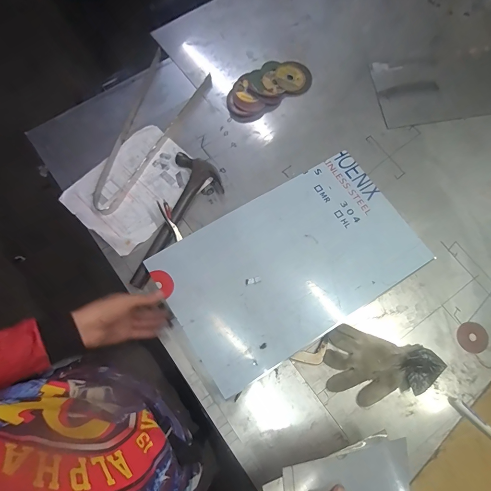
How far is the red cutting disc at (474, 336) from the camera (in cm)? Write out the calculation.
Edge pixels: (472, 322), (472, 354)
Actual size ≈ 6.8 cm
Apparent size = 354 − 322 = 32 px
Focal length ≈ 290 px
Distance = focal length × actual size ÷ apparent size = 290 × 6.8 ÷ 32 = 61.6 cm
